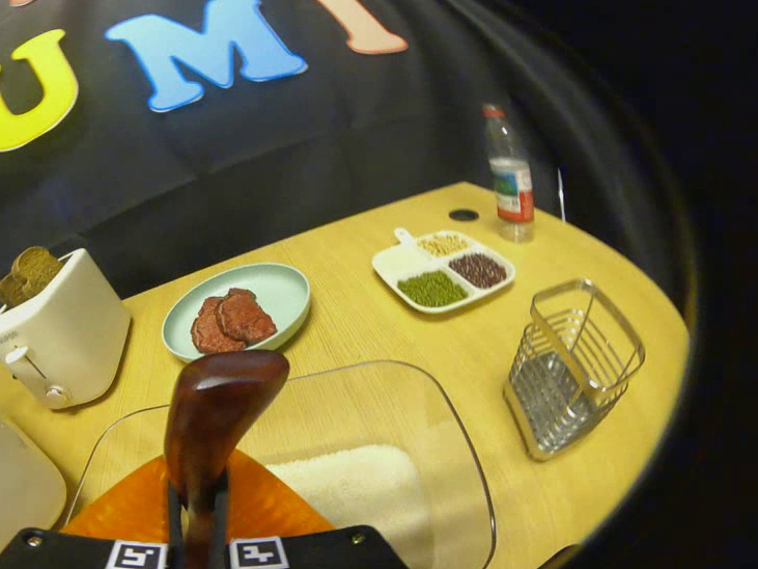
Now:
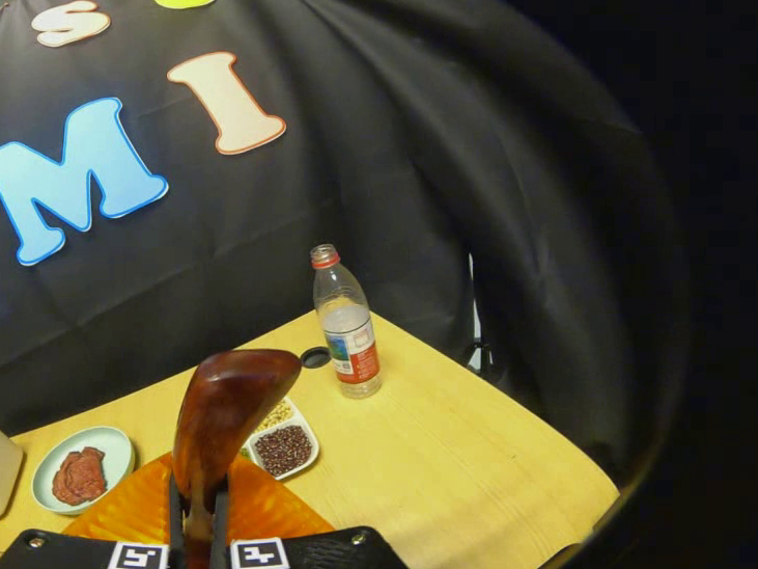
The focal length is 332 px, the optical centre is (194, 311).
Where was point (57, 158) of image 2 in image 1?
[198, 29]
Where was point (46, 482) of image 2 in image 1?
[180, 328]
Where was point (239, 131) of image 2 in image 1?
[367, 38]
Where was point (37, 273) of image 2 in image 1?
[166, 122]
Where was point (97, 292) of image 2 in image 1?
[235, 148]
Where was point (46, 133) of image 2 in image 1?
[182, 12]
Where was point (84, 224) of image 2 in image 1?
[225, 82]
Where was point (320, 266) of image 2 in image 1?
[487, 116]
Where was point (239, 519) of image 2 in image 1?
on the gripper
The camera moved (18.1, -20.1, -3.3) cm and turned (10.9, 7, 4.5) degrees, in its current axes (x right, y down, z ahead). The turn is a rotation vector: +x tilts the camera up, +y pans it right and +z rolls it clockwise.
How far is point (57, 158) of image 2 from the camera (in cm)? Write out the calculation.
Match in image 1: (198, 29)
Lens distortion: too large to triangulate
Depth by eye ~ 57.8 cm
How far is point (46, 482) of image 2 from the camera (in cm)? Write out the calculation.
Match in image 1: (180, 328)
Lens distortion: too large to triangulate
Depth by eye ~ 44.3 cm
